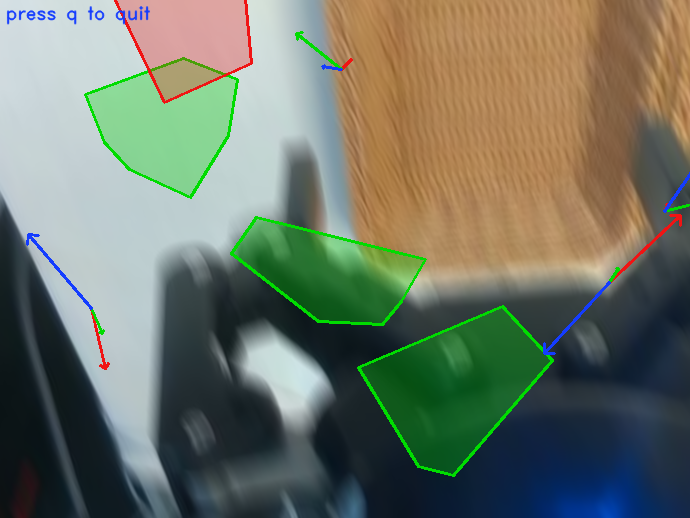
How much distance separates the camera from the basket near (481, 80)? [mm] 603 mm
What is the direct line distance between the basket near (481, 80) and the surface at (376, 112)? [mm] 75 mm
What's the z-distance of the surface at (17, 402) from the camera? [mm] 1250 mm
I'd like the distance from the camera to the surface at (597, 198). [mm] 639 mm
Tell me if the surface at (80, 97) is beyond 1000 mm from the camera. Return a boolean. False
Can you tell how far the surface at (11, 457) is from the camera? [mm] 1206 mm
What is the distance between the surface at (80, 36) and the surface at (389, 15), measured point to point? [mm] 201 mm
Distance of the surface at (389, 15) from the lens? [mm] 568 mm
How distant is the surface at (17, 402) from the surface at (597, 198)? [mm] 908 mm
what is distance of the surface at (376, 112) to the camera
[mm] 591 mm
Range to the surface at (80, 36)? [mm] 596 mm
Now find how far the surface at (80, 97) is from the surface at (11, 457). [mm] 733 mm
